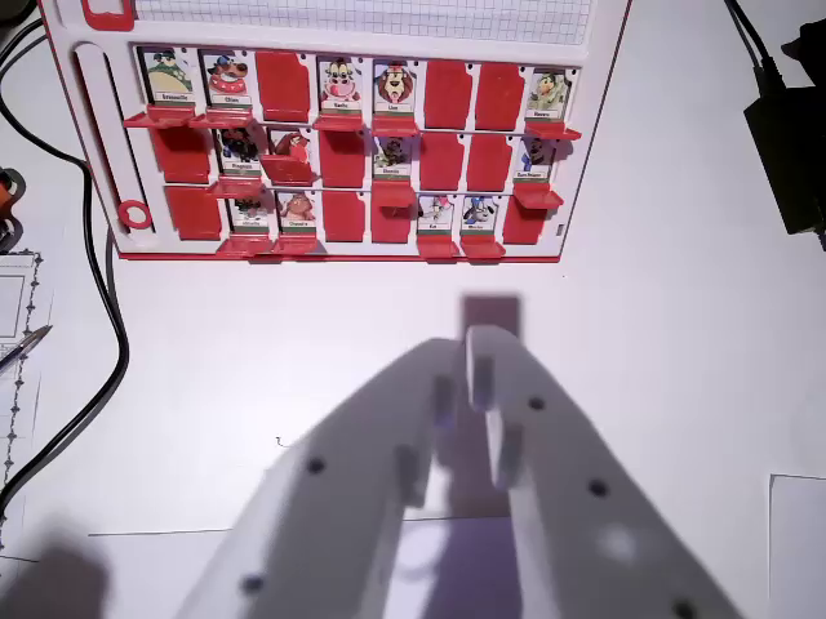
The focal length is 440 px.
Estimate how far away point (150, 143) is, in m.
0.259
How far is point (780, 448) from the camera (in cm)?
32.6
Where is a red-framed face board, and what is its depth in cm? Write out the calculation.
Position in the image: (241, 142)
Endpoints: (80, 130), (593, 130)
Span in the image = 593 - 80 = 513 px
Actual span ≈ 30.0 cm
Distance from the camera = focal length · actual span / span in the image = 440 · 30.0 / 513 = 25.7 cm
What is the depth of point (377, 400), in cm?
7.6
